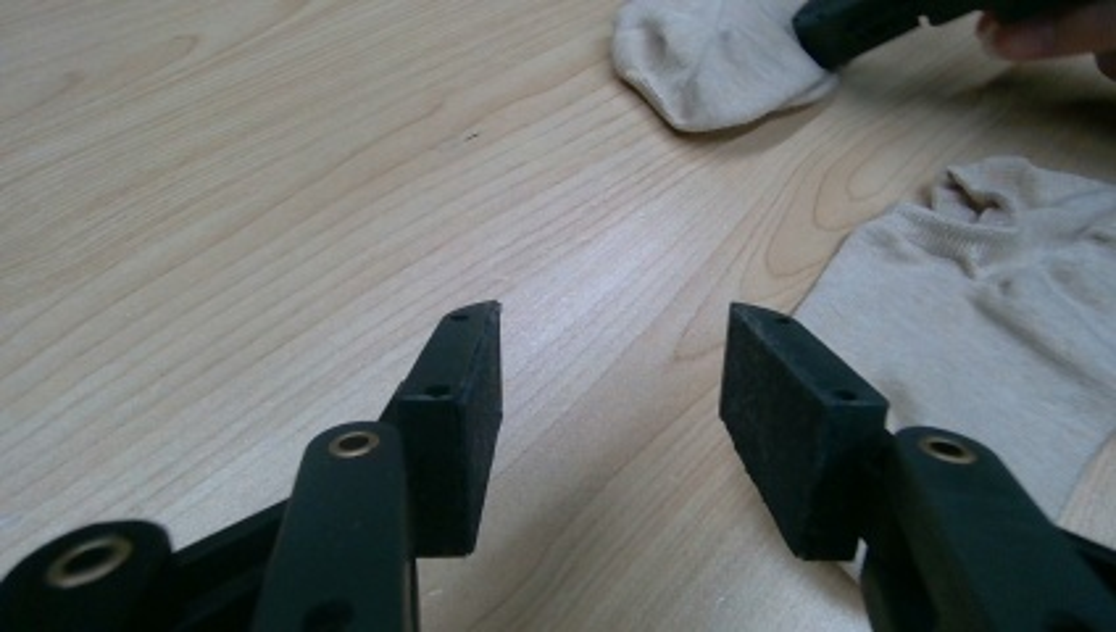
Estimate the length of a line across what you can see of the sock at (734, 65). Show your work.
Physical size: about 8.0 cm
Endpoints: (614, 65), (814, 65)
Size in the image = 814 - 614 = 200 px
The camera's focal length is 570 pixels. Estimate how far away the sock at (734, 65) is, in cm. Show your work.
Distance = focal length * physical size / size in the image = 570 * 8.0 / 200 = 22.8 cm
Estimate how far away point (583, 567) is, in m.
0.129
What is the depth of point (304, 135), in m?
0.198
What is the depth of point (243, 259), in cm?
16.8
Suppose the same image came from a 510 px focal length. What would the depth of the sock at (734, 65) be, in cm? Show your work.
Distance = focal length * physical size / size in the image = 510 * 8.0 / 200 = 20.4 cm
